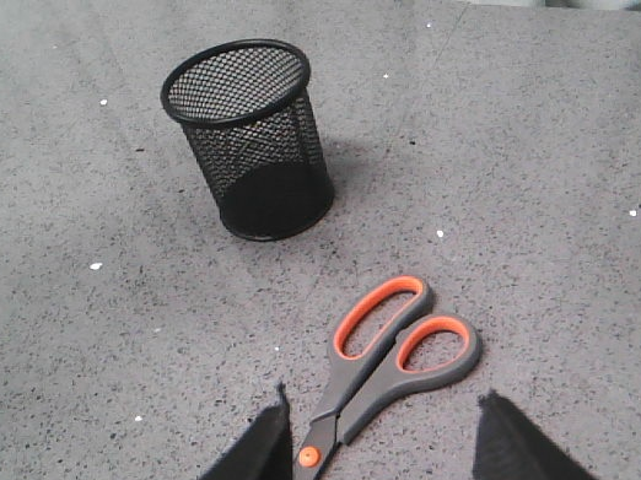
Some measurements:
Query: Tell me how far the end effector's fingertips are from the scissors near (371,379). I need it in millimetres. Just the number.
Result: 197
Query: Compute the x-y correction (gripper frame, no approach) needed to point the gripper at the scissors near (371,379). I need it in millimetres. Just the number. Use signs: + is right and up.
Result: -7, -87
